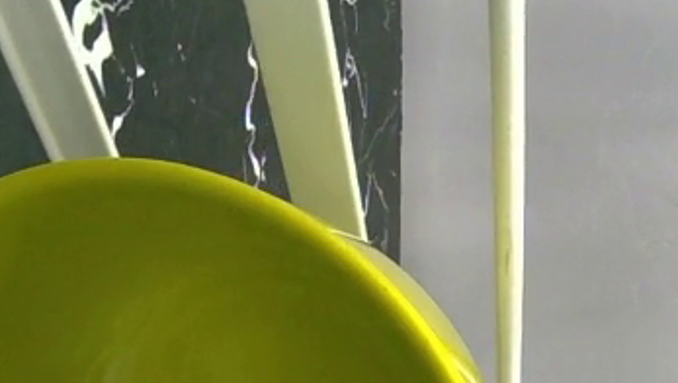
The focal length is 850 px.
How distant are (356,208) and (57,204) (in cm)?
4.8

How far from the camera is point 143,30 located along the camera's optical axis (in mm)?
283

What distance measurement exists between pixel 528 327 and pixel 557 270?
4.8 centimetres

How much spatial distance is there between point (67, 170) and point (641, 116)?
0.420 metres

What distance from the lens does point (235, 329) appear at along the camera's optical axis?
0.555ft

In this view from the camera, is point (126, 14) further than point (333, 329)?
Yes

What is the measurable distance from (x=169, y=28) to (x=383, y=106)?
19.5 cm

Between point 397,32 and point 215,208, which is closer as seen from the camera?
point 215,208

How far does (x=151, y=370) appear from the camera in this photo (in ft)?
0.574

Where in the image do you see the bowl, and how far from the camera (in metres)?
[139, 362], 0.175 metres

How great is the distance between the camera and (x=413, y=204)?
21.77 inches

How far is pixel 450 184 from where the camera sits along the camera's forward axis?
1.797 feet

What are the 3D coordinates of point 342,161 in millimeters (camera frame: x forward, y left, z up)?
(149, -1, 5)

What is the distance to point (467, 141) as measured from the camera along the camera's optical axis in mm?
538

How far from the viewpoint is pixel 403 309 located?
0.378 feet

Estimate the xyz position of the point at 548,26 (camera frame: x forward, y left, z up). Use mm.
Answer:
(505, -125, 98)

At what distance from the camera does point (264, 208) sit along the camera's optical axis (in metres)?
0.122

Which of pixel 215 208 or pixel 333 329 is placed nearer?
pixel 215 208
